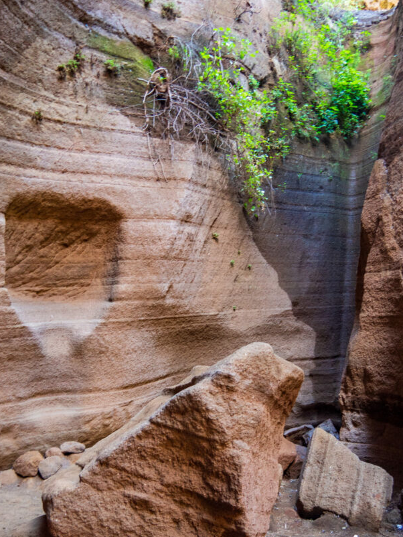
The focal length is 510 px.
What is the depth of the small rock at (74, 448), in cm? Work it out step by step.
Endpoints: (59, 449), (85, 446)
Physical size ≈ 22.7 cm
Apparent size = √((85 - 59)² + (449 - 446)²) = 26 px
Distance = focal length × physical size / apparent size = 510 × 22.7 / 26 = 445.3 cm
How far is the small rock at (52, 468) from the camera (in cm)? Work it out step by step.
Endpoints: (38, 473), (64, 457)
Physical size ≈ 25.4 cm
Apparent size = √((64 - 38)² + (473 - 457)²) = 31 px
Distance = focal length × physical size / apparent size = 510 × 25.4 / 31 = 417.9 cm
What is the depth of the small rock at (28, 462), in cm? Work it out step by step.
Endpoints: (13, 469), (43, 456)
Physical size ≈ 27.6 cm
Apparent size = √((43 - 13)² + (469 - 456)²) = 33 px
Distance = focal length × physical size / apparent size = 510 × 27.6 / 33 = 426.5 cm
